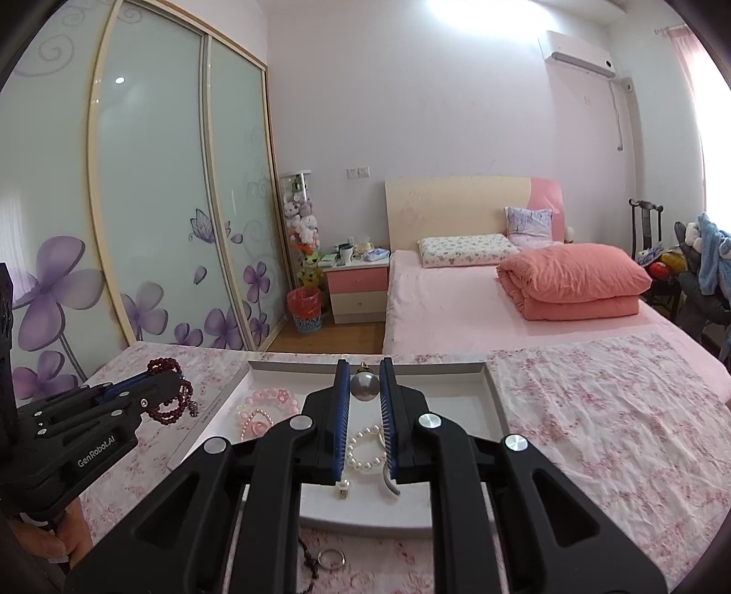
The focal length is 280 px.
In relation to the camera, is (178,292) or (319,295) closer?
(178,292)

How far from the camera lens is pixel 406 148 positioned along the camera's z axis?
6.271ft

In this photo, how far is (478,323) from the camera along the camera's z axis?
1.057m

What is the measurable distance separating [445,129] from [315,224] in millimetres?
1252

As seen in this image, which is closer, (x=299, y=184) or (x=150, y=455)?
(x=150, y=455)

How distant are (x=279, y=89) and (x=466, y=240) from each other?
1943 mm

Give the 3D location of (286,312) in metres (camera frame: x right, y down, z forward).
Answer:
(-0.645, 0.132, 2.247)

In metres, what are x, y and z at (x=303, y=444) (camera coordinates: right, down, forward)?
(-0.017, 0.040, 0.068)

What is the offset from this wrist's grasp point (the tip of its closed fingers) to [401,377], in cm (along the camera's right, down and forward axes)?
(4.4, 6.3, 20.7)

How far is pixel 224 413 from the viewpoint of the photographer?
298mm

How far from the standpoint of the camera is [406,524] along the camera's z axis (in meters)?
0.170

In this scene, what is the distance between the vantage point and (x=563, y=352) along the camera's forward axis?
13.66 inches

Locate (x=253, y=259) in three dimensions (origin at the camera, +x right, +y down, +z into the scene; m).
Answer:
(-0.751, -0.248, 1.784)

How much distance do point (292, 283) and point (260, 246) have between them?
0.547 m

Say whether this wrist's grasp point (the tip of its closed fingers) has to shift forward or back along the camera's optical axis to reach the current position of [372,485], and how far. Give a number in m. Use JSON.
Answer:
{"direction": "forward", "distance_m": 0.083}

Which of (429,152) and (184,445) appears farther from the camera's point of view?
(429,152)

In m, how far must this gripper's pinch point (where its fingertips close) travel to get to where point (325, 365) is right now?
0.233

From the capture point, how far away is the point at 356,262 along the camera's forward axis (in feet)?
6.458

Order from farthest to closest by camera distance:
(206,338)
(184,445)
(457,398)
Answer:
(206,338)
(457,398)
(184,445)

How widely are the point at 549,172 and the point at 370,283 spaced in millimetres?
1768

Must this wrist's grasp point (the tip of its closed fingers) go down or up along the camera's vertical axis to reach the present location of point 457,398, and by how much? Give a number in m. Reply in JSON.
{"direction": "down", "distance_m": 0.084}

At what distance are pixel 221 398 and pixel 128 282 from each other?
3.006ft

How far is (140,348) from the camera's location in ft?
1.617

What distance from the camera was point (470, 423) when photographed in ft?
0.869

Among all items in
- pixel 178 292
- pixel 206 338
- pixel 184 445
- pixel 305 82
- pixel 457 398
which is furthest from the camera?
pixel 305 82

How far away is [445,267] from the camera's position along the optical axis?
165.6 cm
